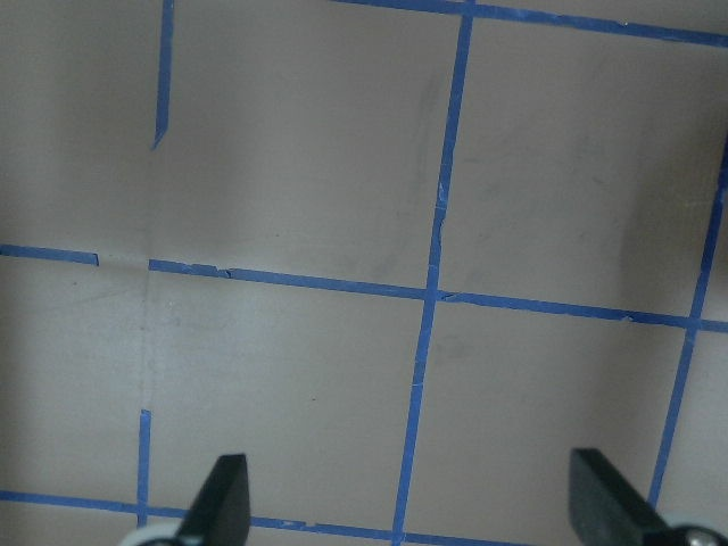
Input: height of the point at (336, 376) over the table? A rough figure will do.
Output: 0 cm
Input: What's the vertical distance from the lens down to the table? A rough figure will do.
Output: 46 cm
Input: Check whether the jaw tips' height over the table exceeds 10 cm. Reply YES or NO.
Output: YES
